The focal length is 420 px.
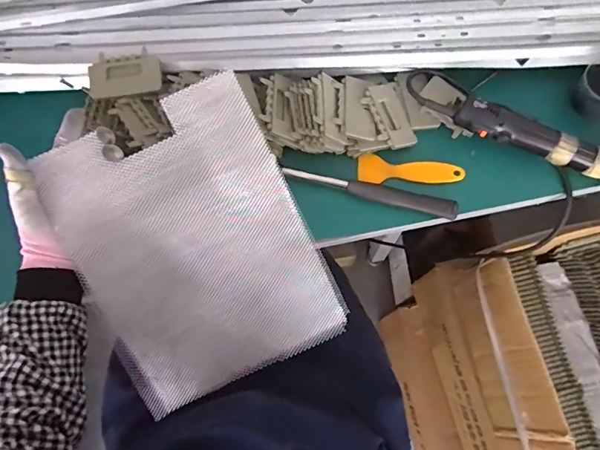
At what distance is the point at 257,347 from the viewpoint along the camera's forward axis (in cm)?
51.7

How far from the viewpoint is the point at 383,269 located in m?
1.29

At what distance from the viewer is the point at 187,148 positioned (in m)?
0.47

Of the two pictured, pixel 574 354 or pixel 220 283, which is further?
pixel 574 354

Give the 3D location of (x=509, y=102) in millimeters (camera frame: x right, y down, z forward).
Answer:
(288, -169, 579)

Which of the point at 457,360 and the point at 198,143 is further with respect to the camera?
the point at 457,360

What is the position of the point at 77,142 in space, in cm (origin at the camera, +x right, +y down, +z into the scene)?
(-24.9, -9.2, 47.1)

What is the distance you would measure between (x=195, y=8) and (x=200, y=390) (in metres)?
0.47

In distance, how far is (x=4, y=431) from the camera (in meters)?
0.38

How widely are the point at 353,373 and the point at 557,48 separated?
0.48 metres

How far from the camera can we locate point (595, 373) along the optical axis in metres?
0.67

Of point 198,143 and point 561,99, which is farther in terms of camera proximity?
point 561,99

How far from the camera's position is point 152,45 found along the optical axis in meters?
0.52

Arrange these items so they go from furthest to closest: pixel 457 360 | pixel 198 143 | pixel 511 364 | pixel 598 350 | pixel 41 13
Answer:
pixel 457 360, pixel 598 350, pixel 511 364, pixel 41 13, pixel 198 143

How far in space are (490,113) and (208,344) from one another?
44.0cm

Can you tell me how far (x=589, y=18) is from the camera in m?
0.52

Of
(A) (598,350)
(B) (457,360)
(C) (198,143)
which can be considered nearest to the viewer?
(C) (198,143)

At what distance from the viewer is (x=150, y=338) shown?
49.4 cm

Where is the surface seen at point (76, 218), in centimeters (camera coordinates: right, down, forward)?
(-24.8, -0.7, 46.6)

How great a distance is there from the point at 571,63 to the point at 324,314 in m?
0.45

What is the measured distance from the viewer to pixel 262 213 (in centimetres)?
50.4

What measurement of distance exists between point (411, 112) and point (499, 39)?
134 millimetres

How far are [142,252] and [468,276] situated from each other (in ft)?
1.64
